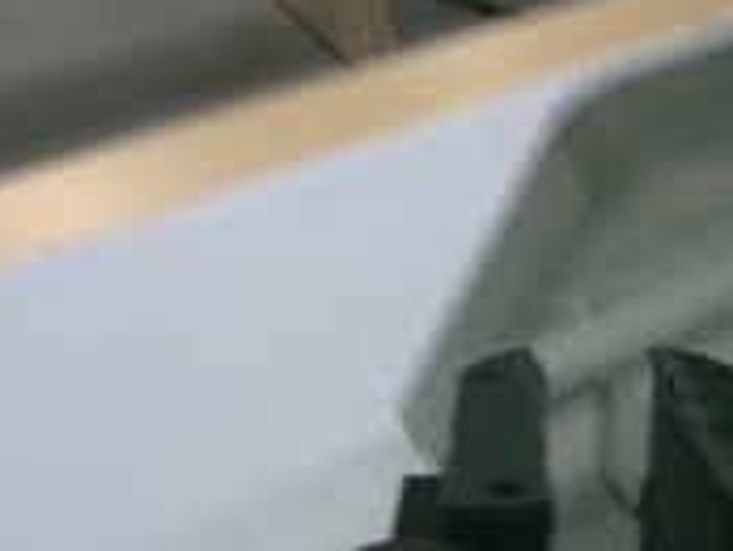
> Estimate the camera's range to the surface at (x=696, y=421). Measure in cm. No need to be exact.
8cm
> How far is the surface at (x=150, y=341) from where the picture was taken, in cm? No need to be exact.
32cm
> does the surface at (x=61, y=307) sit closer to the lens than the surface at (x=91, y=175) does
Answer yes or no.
Yes
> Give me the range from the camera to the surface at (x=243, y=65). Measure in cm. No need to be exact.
204cm
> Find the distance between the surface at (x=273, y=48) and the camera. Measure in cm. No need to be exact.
209cm
